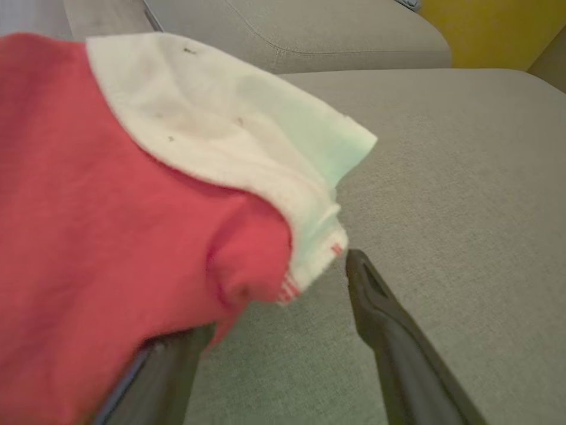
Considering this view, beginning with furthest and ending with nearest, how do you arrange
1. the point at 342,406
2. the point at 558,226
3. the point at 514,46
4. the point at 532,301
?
1. the point at 514,46
2. the point at 558,226
3. the point at 532,301
4. the point at 342,406

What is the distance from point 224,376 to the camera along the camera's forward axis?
16.8 centimetres

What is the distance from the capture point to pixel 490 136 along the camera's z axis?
411mm

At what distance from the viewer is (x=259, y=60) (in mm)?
532

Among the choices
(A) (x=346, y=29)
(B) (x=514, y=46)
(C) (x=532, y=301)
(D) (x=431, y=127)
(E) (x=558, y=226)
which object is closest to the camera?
(C) (x=532, y=301)

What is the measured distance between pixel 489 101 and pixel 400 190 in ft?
1.138

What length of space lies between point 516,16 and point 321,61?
1.815 ft

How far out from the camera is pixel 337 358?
7.30 inches

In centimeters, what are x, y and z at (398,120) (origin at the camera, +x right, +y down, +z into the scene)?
(15.2, -12.0, 38.4)

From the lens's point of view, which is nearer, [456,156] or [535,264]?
[535,264]

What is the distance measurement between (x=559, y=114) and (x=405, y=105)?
0.359 metres

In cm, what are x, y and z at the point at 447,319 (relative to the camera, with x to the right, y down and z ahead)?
(12.3, 8.0, 21.7)

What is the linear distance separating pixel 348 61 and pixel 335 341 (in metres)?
0.551

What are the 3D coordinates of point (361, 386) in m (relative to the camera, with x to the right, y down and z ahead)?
(0.048, 0.107, 0.179)

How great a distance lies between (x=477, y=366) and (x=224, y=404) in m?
0.173

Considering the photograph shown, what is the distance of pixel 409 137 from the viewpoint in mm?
364

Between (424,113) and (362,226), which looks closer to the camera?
(362,226)

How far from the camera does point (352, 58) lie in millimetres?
579

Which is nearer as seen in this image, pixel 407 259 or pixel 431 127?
pixel 407 259

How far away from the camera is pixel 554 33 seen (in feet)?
2.482

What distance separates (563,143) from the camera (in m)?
0.456

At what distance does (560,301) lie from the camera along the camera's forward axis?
255 millimetres

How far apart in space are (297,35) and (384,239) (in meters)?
0.481
